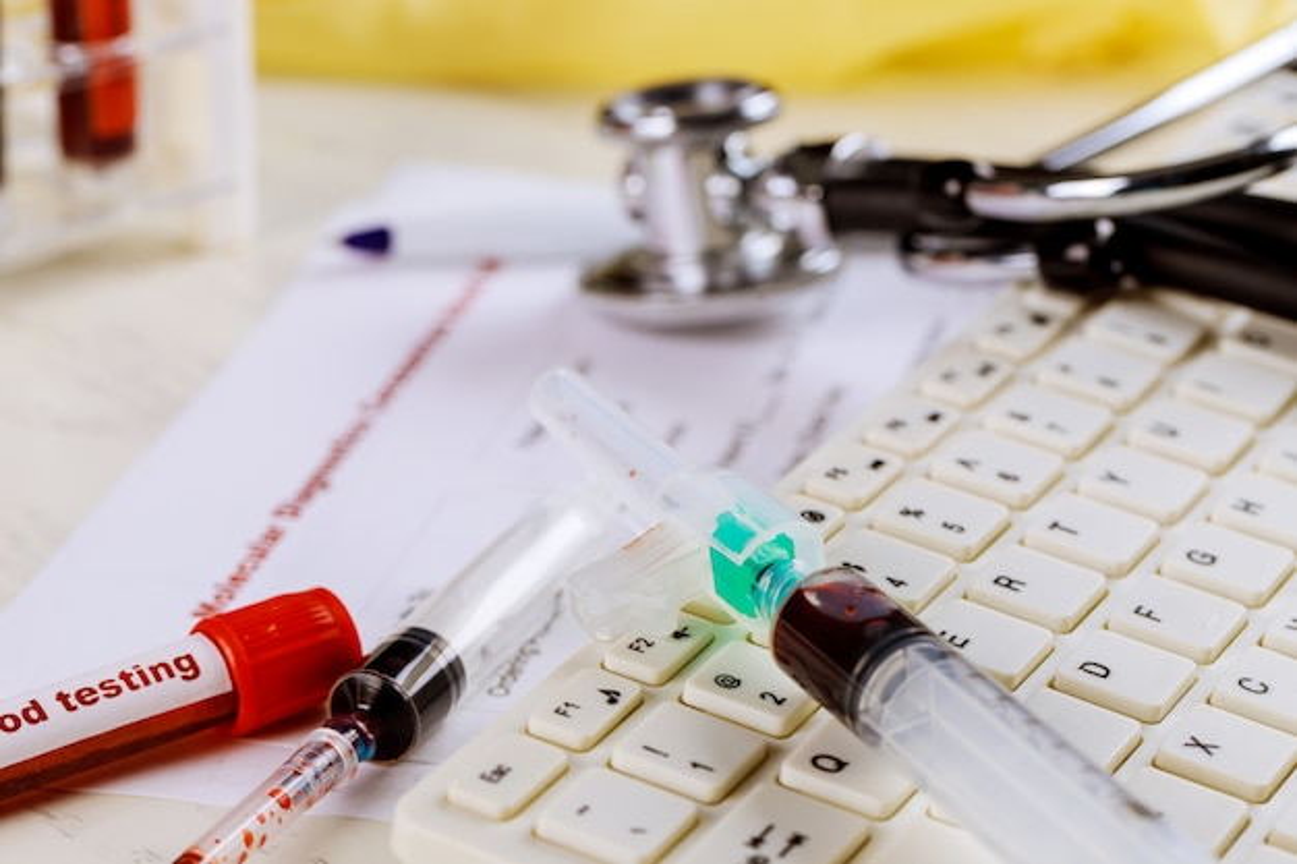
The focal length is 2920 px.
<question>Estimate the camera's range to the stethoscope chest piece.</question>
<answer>450 mm</answer>
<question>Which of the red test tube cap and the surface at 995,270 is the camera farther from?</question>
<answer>the surface at 995,270</answer>
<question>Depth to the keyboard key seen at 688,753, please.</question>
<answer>312 mm</answer>
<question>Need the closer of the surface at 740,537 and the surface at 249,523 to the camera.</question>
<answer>the surface at 740,537</answer>
